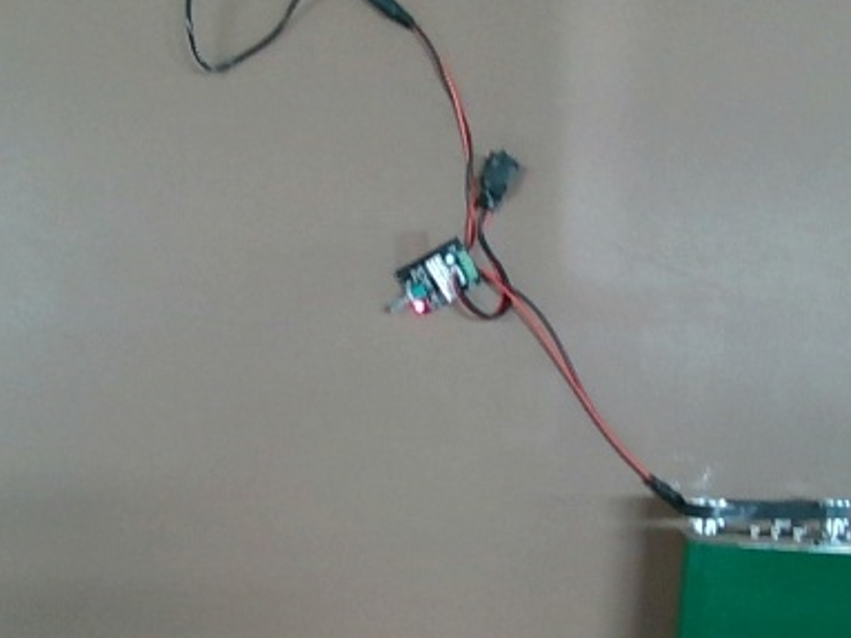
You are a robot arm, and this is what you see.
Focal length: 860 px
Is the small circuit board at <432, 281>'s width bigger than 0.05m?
No

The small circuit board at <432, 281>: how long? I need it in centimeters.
Approx. 6cm

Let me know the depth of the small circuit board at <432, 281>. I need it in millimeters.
Approx. 586mm

